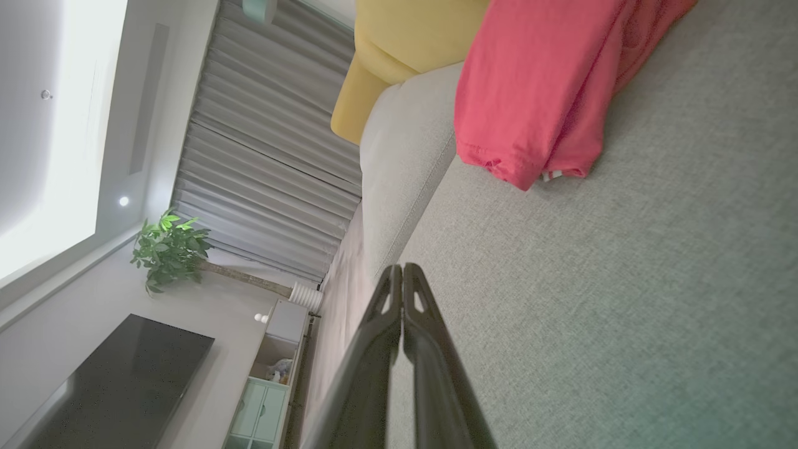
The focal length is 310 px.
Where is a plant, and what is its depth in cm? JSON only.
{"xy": [169, 249], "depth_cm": 293.7}
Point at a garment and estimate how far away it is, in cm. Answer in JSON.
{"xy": [536, 87], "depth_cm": 19.3}
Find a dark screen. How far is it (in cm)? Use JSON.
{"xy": [118, 380], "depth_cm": 204.6}
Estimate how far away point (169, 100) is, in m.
3.119
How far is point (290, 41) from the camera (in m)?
3.053
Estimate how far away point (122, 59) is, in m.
2.406
